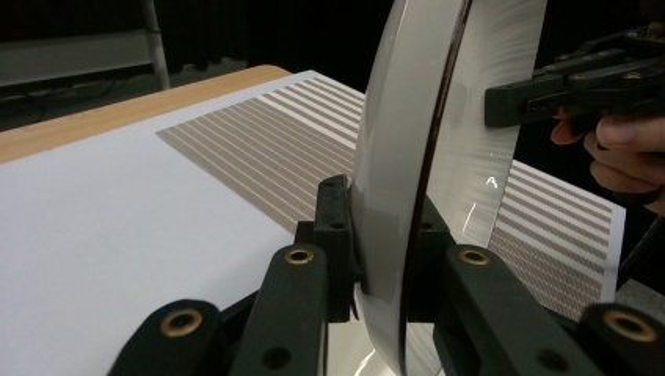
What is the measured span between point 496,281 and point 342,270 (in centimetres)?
3.3

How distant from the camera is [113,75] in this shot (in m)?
1.514

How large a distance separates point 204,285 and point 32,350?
0.100m

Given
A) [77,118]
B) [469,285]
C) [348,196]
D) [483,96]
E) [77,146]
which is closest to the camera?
[469,285]

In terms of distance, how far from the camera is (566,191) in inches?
15.86

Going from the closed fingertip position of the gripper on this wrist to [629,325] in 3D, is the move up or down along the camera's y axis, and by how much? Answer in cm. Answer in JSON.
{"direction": "down", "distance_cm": 1.7}

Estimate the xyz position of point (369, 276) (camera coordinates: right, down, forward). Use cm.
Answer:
(0.8, 2.0, 7.9)

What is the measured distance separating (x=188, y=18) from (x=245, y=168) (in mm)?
1879

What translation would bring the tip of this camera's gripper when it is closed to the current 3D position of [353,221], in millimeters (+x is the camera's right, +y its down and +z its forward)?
(-4, 1, -27)

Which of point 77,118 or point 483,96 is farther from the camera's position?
point 77,118

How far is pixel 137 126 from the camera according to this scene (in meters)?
0.393

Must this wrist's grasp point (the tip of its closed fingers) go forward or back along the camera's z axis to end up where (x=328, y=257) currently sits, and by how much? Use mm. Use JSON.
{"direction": "back", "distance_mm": 33}

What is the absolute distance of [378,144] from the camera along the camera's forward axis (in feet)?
0.235

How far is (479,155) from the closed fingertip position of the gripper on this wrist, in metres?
0.127

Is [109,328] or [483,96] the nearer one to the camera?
[483,96]

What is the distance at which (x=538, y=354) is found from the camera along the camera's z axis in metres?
0.048

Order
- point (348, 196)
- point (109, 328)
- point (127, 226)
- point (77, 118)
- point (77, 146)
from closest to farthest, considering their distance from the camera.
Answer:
point (348, 196), point (109, 328), point (127, 226), point (77, 146), point (77, 118)

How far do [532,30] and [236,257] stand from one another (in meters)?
0.247

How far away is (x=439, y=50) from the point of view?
65 mm

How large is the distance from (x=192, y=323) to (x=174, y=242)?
0.241m

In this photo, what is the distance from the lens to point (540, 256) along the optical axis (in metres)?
0.316

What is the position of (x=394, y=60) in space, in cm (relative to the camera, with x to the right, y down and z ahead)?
(1.3, -2.6, 7.0)

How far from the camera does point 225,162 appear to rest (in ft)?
1.190

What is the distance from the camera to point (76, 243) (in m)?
0.261

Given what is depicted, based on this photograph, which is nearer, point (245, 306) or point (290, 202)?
point (245, 306)

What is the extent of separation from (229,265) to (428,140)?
0.233 metres

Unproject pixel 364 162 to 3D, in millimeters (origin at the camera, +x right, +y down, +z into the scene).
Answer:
(7, -6, 78)
